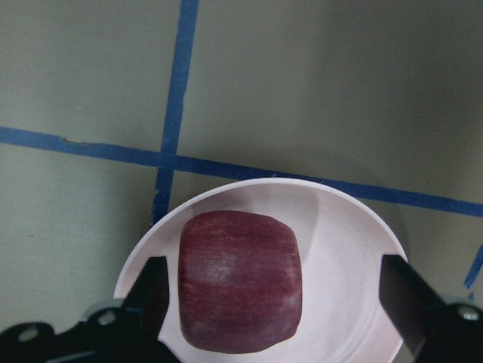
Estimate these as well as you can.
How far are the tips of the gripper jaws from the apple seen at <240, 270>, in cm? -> 1.6 cm.
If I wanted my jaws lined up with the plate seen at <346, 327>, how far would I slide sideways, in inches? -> Right: 2.3 in.
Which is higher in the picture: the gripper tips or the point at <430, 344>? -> The gripper tips.
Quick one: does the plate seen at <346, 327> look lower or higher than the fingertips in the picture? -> Lower.
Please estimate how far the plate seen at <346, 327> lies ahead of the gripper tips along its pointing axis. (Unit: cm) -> 8.5 cm.
